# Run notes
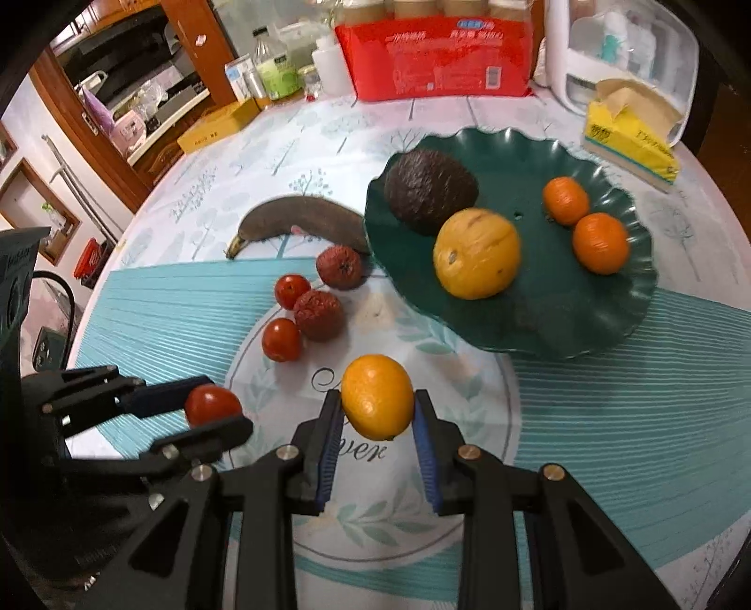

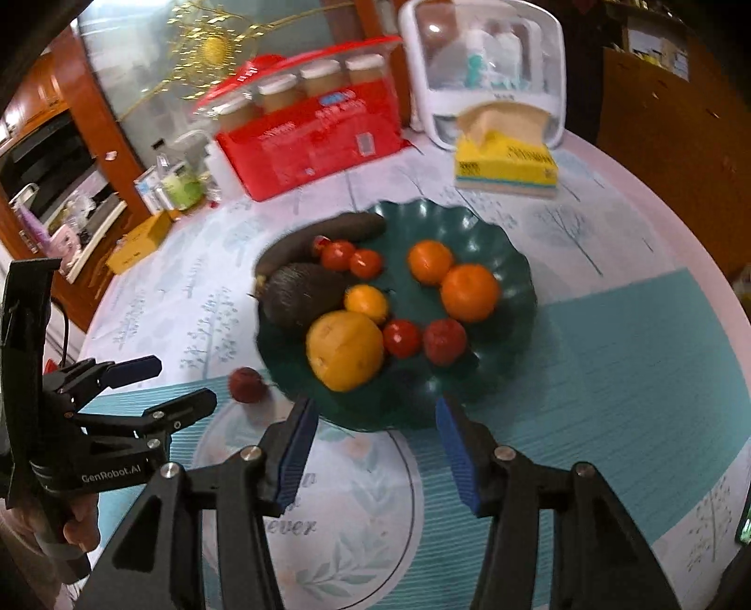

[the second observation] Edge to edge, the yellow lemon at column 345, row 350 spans 2.2 in.
